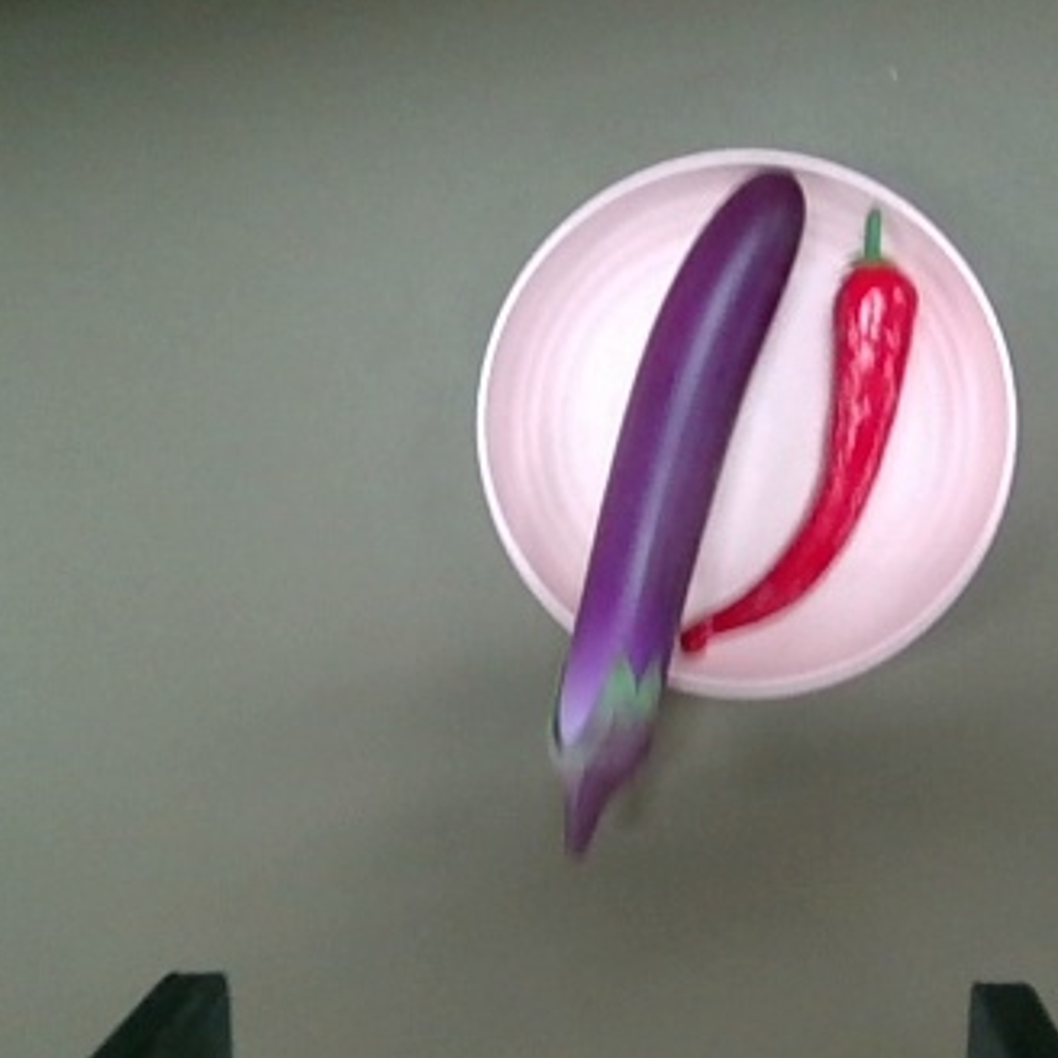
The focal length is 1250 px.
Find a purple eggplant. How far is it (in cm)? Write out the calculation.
Position in the image: (720, 308)
Endpoints: (564, 820), (757, 174)
Size in pixels = sqrt((757 - 564)^2 + (820 - 174)^2) = 674 px
Real size ≈ 23.9 cm
Distance = focal length * real size / size in pixels = 1250 * 23.9 / 674 = 44.3 cm
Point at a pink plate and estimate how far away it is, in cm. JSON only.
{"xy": [585, 301], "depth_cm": 47.2}
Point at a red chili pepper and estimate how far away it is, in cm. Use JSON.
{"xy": [878, 301], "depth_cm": 45.3}
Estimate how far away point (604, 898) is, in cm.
49.6
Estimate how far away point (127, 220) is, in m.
0.483
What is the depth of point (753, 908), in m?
0.494
